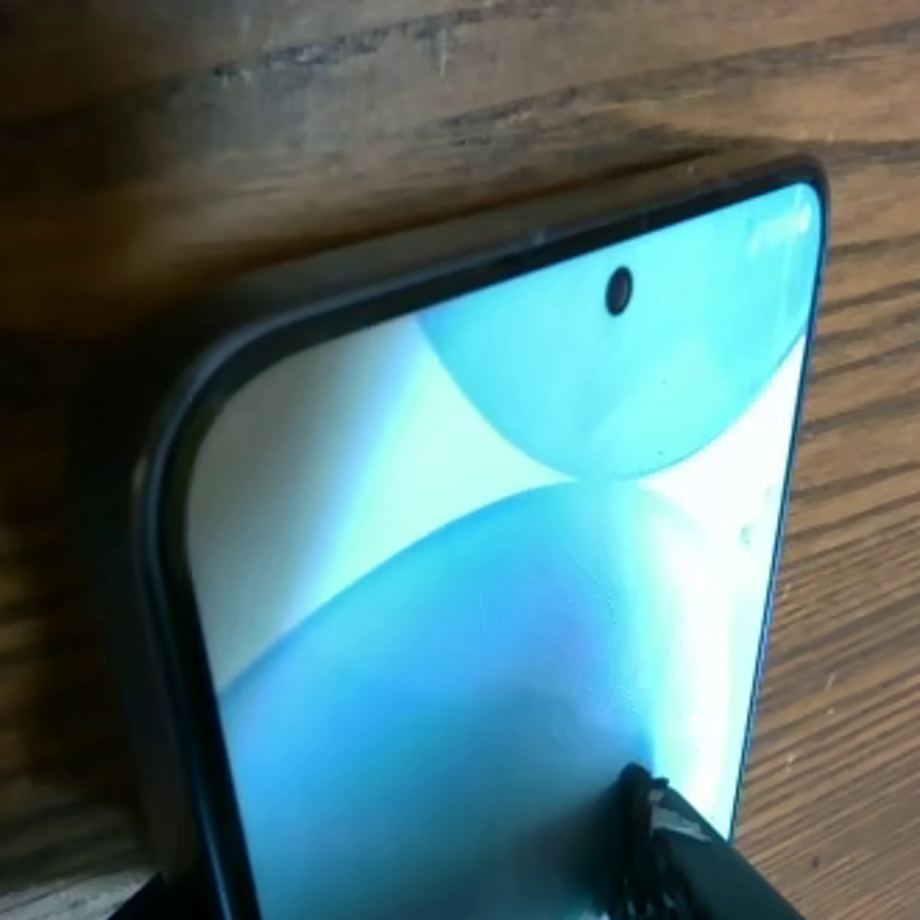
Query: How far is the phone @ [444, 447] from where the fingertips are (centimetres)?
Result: roughly 4.6 centimetres
